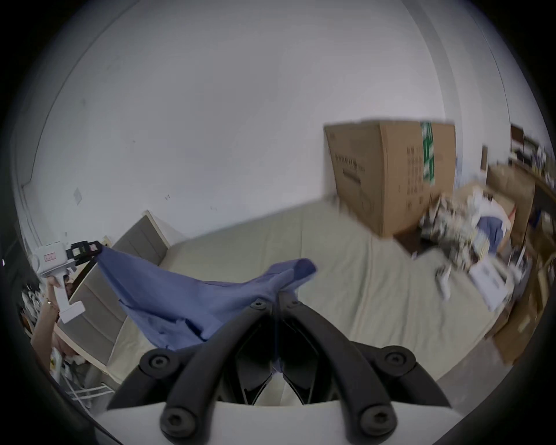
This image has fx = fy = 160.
- closer: the spot at (398, 234) or the spot at (173, 190): The spot at (398, 234)
- depth reading for the spot at (199, 89): 739 millimetres
- 3D dist the spot at (398, 234) to the spot at (173, 190): 1424 millimetres
- the spot at (357, 176) z distance from camera: 704 millimetres
